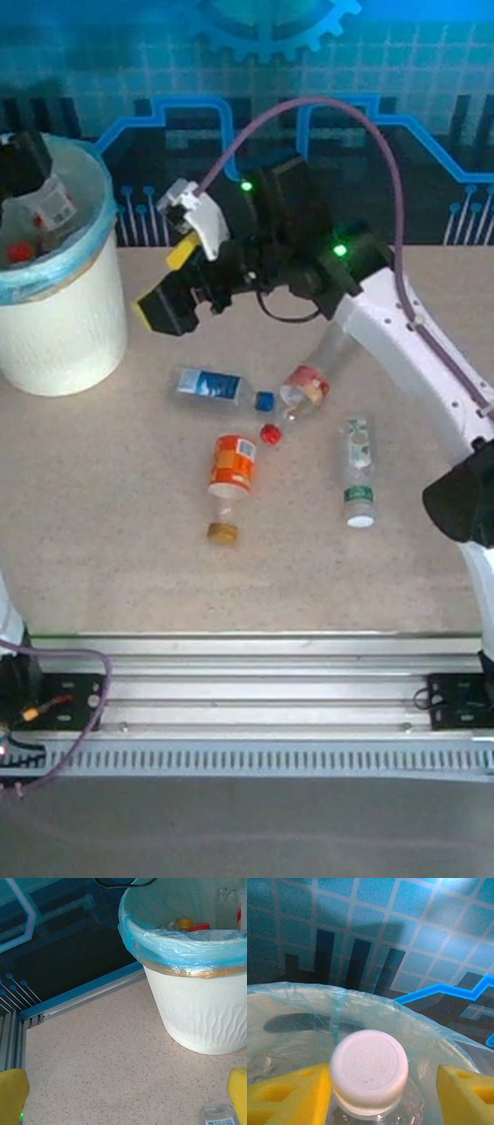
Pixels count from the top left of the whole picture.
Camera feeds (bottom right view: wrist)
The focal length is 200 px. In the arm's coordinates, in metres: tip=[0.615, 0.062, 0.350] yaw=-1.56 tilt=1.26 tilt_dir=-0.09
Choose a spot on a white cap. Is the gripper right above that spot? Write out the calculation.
White cap: at (369, 1071)
Where the gripper would land: (383, 1074)
Gap right in the image ≈ -0.010 m
Gap up in the image ≈ -0.005 m
Image right, in the arm's axes = (cos(yaw), sin(yaw)) = (cos(-1.56), sin(-1.56)) = (0.011, -1.000)
Image up, in the arm's axes = (-sin(yaw), cos(yaw)) = (1.000, 0.011)
Move = gap right × image right + gap up × image up = -0.010 × (0.011, -1.000) + (-0.005) × (1.000, 0.011) = (-0.005, 0.010) m
Target = tip + move = (0.615, 0.062) + (-0.005, 0.010) = (0.610, 0.072) m
Length of the move = √((-0.005)² + 0.010²) = 0.011 m
Lined up (within 0.02 m)? 0.011 < 0.02, so yes
